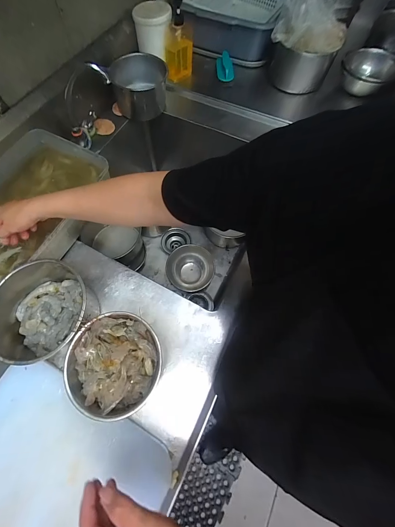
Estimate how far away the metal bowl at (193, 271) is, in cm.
90.6
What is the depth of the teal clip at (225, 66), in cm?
83.7
